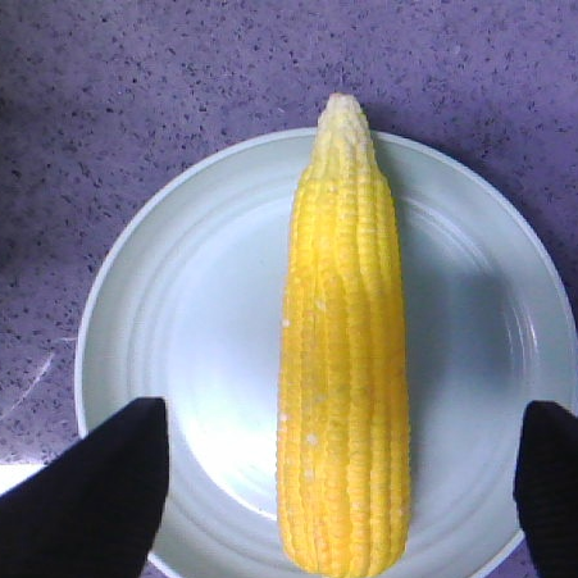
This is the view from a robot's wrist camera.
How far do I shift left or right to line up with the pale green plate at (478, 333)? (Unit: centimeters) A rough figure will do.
Looks like 6 centimeters to the right.
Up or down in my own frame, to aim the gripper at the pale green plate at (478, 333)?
It's down.
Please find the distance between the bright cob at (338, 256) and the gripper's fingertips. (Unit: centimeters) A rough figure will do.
I estimate 11 centimeters.
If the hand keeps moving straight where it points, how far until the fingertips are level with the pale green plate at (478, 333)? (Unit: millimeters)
I'd say 141 millimeters.
